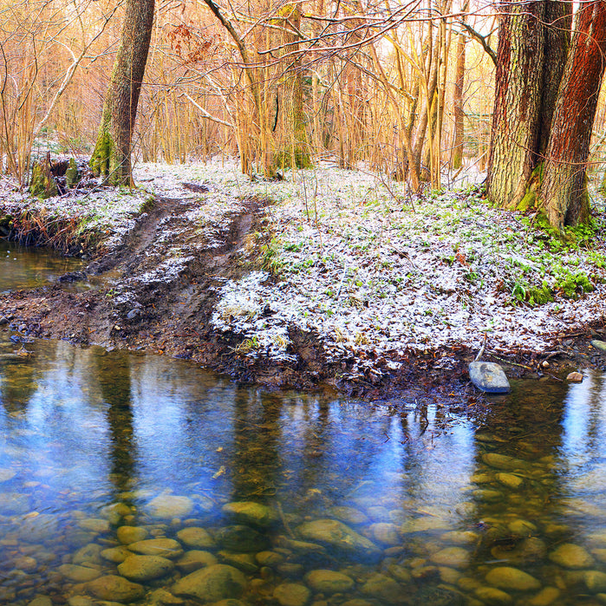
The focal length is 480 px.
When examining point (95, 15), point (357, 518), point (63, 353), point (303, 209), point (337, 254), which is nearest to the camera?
point (357, 518)

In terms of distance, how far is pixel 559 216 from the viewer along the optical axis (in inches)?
290

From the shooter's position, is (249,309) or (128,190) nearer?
(249,309)

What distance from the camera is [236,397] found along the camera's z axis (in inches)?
179

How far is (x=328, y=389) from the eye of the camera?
4718 millimetres

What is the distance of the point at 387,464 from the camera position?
3.50 metres

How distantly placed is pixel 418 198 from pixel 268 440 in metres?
6.48

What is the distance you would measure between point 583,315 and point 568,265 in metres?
0.98

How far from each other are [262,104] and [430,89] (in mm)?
5874

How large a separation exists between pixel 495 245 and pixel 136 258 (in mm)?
5786

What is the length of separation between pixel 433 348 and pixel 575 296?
2.46 meters

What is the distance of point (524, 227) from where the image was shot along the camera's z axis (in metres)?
7.26

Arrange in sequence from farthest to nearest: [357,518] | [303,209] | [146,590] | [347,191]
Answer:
[347,191], [303,209], [357,518], [146,590]

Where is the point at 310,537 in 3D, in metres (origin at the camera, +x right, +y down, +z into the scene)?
(0.05, 1.36, 2.76)

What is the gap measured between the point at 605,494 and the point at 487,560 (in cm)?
113

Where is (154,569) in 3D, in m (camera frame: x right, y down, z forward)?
(-0.77, 1.38, 2.48)

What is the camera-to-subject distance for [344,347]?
17.1 ft

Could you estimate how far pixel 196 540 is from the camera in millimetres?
2711

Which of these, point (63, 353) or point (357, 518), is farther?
point (63, 353)

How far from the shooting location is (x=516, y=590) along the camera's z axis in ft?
7.73

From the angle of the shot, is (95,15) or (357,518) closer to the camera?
(357,518)

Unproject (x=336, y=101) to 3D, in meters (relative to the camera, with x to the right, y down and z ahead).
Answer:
(1.13, -6.72, 15.98)

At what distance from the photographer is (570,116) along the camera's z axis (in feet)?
23.2
